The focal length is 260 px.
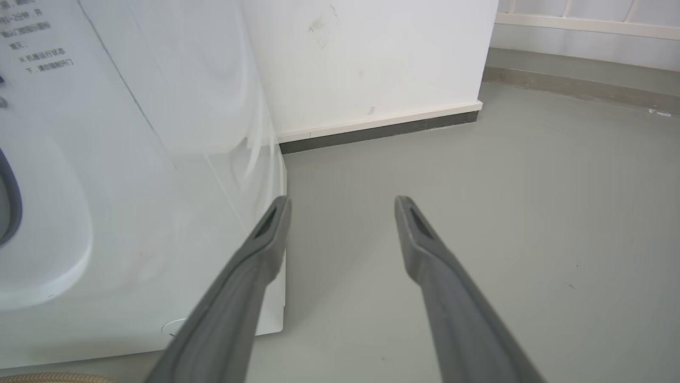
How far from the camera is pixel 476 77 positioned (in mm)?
829

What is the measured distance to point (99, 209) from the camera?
22.3cm

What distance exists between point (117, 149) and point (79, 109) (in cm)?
3.3

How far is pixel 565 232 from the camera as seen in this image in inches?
22.28

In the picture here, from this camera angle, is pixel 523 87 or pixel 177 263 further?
pixel 523 87

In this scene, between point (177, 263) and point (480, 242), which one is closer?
point (177, 263)

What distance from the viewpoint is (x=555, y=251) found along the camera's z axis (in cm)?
53.3

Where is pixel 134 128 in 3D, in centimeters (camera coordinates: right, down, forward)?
(-14.4, -4.2, 18.3)

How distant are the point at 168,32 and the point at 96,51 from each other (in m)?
0.10

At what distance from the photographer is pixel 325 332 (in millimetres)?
473

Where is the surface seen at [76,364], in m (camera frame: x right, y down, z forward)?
(-0.472, 0.318, 0.442)

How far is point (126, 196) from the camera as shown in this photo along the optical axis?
21.8 centimetres

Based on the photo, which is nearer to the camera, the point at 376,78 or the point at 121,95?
the point at 121,95

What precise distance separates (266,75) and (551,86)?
3.793 ft

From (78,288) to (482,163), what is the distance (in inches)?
34.96

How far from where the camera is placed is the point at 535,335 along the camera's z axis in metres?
0.43

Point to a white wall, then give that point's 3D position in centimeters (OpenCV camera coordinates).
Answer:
(372, 52), at (9.6, -38.7, 74.7)

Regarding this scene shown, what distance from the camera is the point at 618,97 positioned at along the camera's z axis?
967 mm
